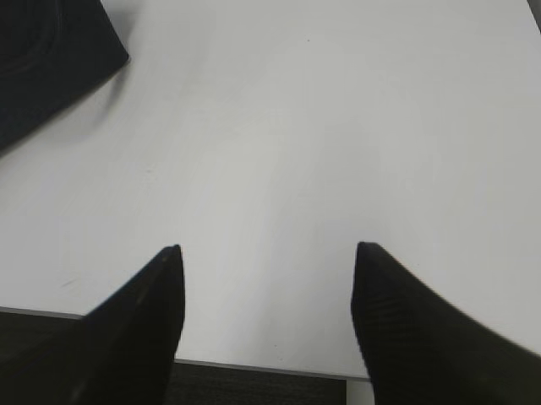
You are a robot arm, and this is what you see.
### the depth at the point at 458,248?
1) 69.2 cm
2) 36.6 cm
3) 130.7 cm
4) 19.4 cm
2)

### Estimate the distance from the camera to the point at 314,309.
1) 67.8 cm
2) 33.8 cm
2)

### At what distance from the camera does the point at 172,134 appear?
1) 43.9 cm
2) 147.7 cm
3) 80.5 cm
1)

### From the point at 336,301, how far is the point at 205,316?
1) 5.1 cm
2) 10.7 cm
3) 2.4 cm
2)

